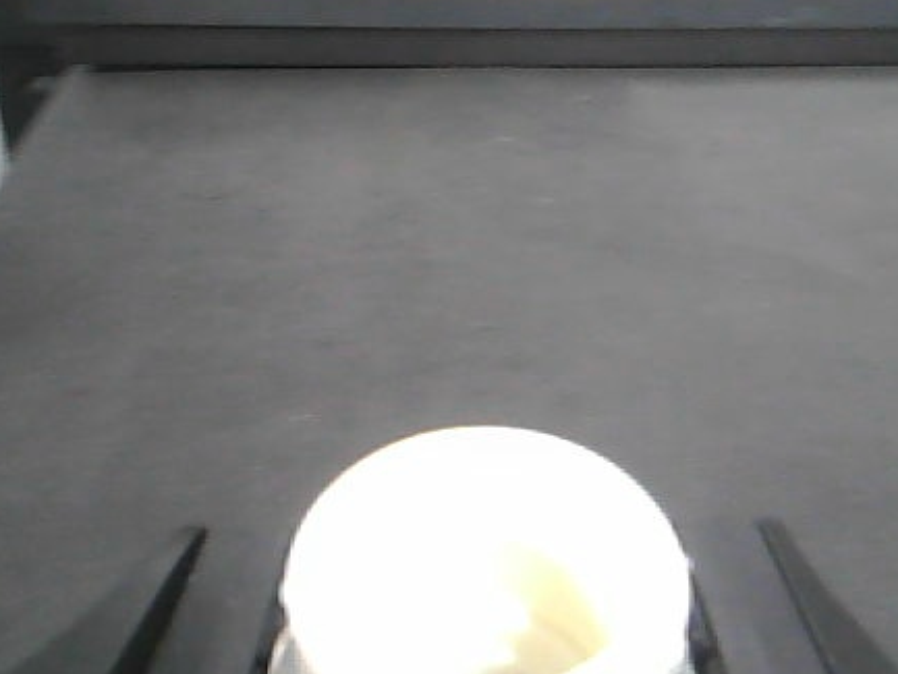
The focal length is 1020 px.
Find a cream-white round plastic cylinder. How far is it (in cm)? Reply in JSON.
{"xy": [484, 596], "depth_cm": 10.7}
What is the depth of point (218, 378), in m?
0.59
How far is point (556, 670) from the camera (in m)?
0.10
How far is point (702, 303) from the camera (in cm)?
67.1
